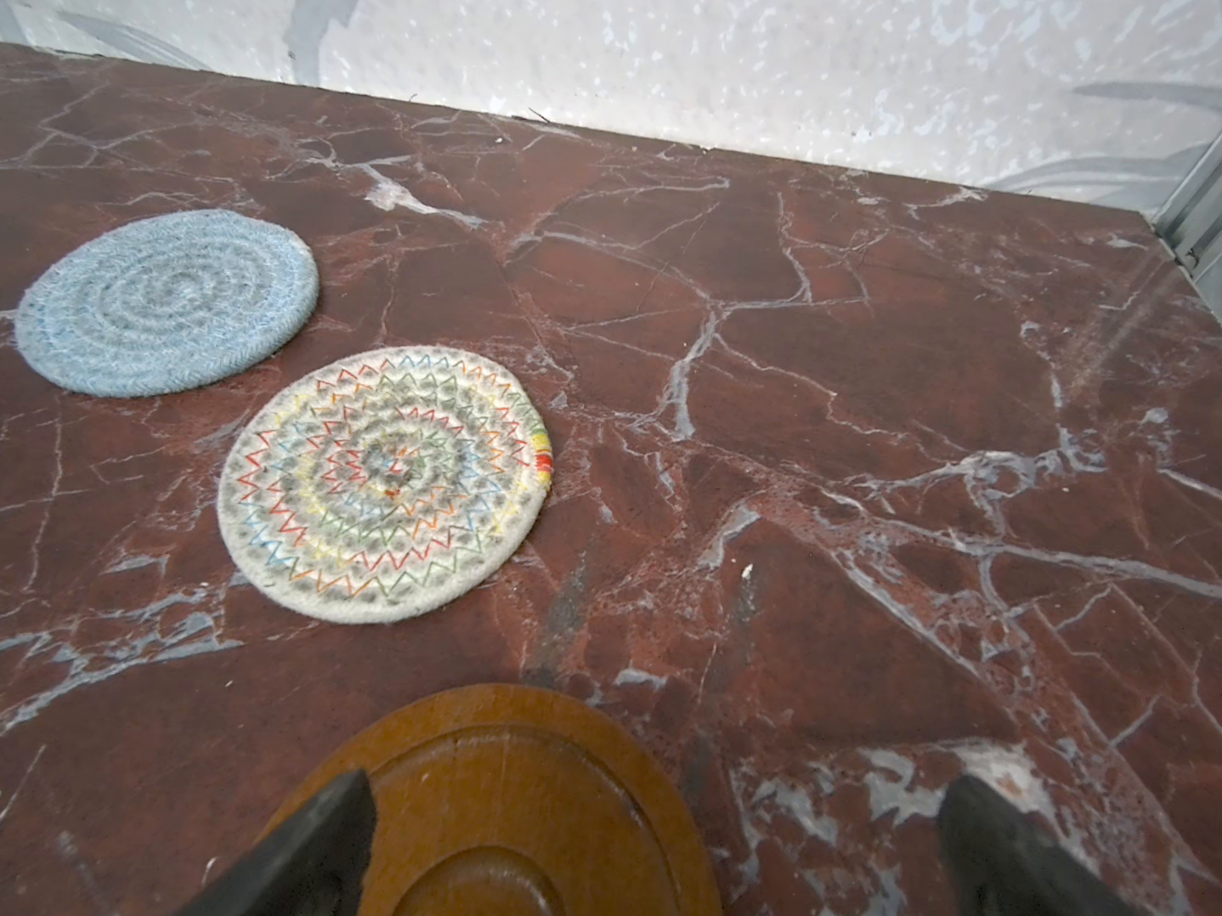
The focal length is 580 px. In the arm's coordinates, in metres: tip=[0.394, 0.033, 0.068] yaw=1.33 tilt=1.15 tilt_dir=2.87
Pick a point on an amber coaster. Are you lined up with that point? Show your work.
Amber coaster: at (536, 863)
Going straight down, the gripper lands at: (624, 852)
Gap right in the image ≈ -0.020 m
Gap up in the image ≈ -0.002 m
Image right, in the arm's axes = (cos(yaw), sin(yaw)) = (cos(1.33), sin(1.33)) = (0.238, 0.971)
Image up, in the arm's axes = (-sin(yaw), cos(yaw)) = (-0.971, 0.238)
Move = gap right · image right + gap up · image up = -0.020 · (0.238, 0.971) + (-0.002) · (-0.971, 0.238) = (-0.003, -0.020) m
Target = tip + move = (0.394, 0.033) + (-0.003, -0.020) = (0.391, 0.013) m
Distance to move = √((-0.003)² + (-0.020)²) = 0.02022 m
Lined up (within 0.02 m)? 0.02022 ≥ 0.02, so no
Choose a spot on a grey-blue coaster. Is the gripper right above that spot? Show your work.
Grey-blue coaster: at (185, 293)
Going straight down, the gripper lands at: (624, 852)
Gap right in the image ≈ -0.183 m
Gap up in the image ≈ 0.183 m
Image right, in the arm's axes = (cos(yaw), sin(yaw)) = (cos(1.33), sin(1.33)) = (0.238, 0.971)
Image up, in the arm's axes = (-sin(yaw), cos(yaw)) = (-0.971, 0.238)
Move = gap right · image right + gap up · image up = -0.183 · (0.238, 0.971) + 0.183 · (-0.971, 0.238) = (-0.221, -0.134) m
Target = tip + move = (0.394, 0.033) + (-0.221, -0.134) = (0.173, -0.101) m
Distance to move = √((-0.221)² + (-0.134)²) = 0.258 m
Lined up (within 0.02 m)? 0.258 ≥ 0.02, so no
